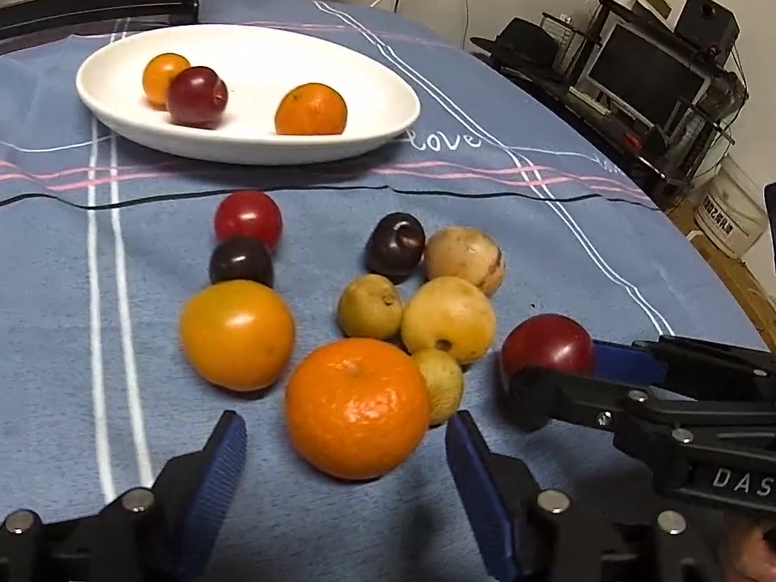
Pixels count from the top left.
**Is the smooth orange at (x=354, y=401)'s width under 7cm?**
yes

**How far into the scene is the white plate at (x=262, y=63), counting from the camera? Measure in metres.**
About 0.336m from the camera.

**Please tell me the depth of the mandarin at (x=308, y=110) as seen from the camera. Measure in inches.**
Around 8.7in.

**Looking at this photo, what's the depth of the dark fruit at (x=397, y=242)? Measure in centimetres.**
I'd say 19.3cm.

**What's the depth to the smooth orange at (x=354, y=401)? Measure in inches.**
That's 4.6in.

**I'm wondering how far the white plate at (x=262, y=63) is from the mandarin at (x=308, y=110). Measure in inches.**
It's about 6.6in.

